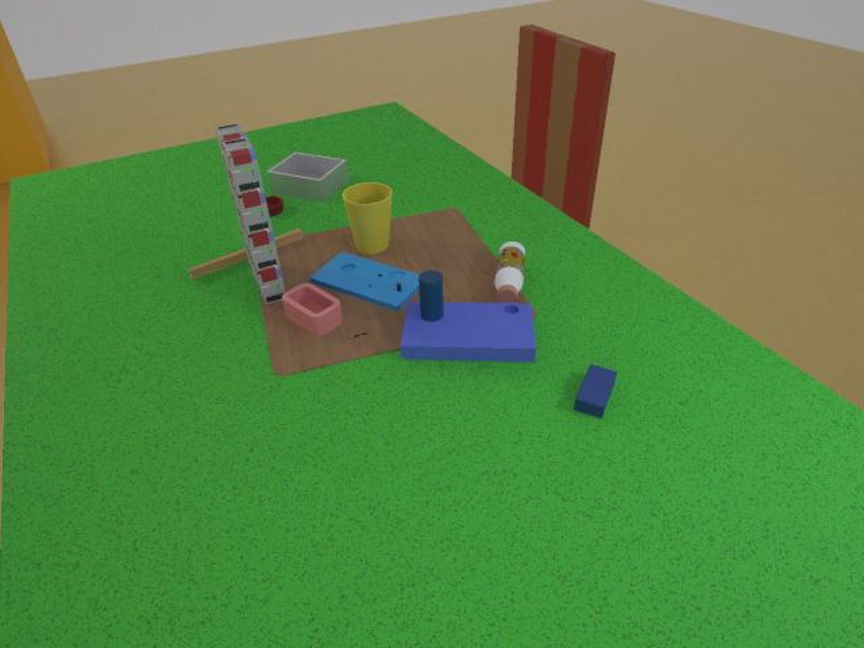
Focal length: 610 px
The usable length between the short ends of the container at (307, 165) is 0.112 m.
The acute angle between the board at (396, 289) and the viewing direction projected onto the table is 59°.
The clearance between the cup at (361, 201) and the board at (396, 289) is 0.024 m.
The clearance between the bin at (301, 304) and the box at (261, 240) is 0.026 m.
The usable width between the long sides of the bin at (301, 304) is 0.035 m.
